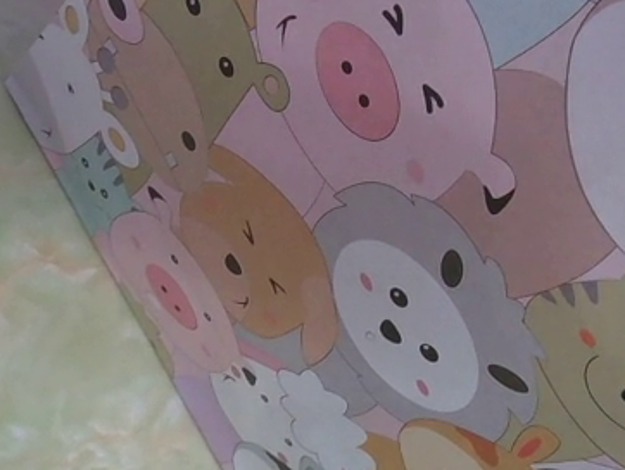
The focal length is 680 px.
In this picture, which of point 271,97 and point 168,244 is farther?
point 168,244

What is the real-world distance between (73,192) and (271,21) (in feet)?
0.445

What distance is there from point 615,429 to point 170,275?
0.490ft

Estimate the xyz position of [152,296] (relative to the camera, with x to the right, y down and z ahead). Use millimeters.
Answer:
(-62, 24, 257)

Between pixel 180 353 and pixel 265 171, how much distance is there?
0.112 metres

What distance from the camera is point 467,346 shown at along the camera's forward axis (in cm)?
16.5

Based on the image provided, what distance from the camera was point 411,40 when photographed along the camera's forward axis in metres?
0.137

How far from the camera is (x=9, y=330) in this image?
0.785ft

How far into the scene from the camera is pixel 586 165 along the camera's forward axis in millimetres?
127

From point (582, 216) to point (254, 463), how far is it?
18.1 cm

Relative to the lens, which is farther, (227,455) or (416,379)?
(227,455)

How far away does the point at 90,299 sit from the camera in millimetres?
263

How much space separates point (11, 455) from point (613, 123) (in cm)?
21.6

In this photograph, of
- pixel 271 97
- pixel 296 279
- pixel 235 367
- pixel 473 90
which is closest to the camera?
pixel 473 90

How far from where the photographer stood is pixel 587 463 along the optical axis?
16.0cm

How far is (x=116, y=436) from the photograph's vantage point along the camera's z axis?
10.16 inches

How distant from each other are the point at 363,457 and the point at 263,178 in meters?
0.096

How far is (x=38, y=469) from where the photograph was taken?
0.235 metres

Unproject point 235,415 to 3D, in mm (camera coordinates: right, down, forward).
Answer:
(-30, 69, 257)

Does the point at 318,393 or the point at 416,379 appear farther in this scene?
the point at 318,393

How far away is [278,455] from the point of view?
0.251 m

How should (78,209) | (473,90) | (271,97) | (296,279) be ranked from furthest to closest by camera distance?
(78,209), (296,279), (271,97), (473,90)

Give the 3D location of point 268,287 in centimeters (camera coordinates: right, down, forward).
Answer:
(-1.3, 1.6, 20.4)
